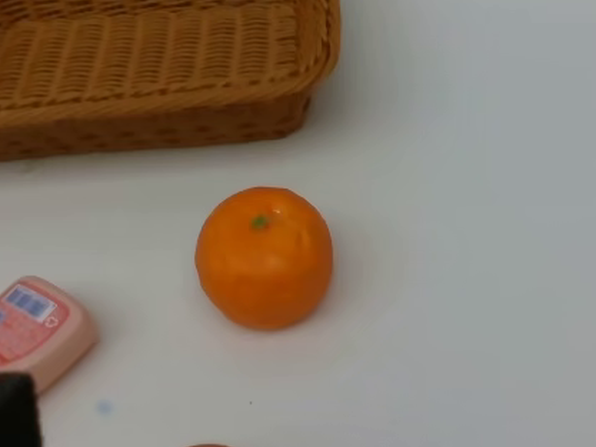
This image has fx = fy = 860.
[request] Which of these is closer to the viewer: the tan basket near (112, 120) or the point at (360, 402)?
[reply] point at (360, 402)
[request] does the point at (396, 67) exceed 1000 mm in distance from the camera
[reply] nope
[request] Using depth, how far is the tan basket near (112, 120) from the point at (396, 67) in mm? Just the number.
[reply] 197
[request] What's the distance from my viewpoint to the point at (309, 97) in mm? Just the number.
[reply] 525
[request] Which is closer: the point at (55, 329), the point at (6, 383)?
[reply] point at (6, 383)
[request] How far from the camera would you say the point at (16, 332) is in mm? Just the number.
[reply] 434
